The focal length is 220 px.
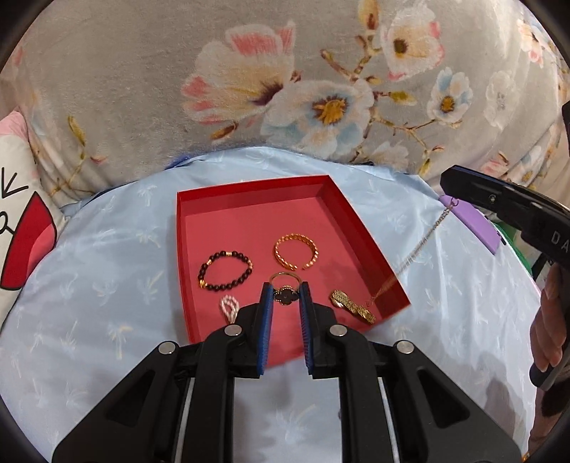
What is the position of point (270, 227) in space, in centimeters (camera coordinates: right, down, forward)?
(-2.2, -0.6, 32.5)

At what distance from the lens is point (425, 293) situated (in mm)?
287

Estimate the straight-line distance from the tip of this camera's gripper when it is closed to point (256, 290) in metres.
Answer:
0.137

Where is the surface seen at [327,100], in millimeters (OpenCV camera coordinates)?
(76, -232, 334)

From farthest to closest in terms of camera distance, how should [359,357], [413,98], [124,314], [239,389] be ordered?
[413,98], [124,314], [239,389], [359,357]

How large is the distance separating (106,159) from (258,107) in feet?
0.999

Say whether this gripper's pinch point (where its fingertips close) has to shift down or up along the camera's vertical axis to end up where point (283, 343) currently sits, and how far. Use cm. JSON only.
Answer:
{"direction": "down", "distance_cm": 9.0}

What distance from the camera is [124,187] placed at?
1.112 ft

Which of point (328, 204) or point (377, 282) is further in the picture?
point (328, 204)

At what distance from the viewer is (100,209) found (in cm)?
29.5

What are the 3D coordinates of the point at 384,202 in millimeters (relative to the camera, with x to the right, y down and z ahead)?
(198, -56, 401)

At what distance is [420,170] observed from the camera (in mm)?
507

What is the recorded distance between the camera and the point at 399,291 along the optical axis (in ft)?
0.772

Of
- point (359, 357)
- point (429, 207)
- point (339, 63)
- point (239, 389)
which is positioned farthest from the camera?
point (429, 207)

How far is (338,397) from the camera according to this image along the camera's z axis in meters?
0.178

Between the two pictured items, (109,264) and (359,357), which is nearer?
(359,357)

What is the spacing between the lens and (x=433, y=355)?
0.689 ft

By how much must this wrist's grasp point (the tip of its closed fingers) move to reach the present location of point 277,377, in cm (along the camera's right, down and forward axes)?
(-0.8, 11.8, 6.1)

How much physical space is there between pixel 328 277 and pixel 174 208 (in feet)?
0.879

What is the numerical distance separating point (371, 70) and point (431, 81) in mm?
160

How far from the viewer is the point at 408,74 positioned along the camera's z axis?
293mm

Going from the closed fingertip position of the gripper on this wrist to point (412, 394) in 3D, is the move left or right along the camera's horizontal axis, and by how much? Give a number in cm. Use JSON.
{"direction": "right", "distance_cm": 3.8}

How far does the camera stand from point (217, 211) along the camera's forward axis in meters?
0.326

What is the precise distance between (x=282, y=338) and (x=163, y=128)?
370 mm

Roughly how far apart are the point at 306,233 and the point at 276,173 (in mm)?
134

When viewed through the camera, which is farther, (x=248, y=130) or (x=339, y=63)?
(x=248, y=130)

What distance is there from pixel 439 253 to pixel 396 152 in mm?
266
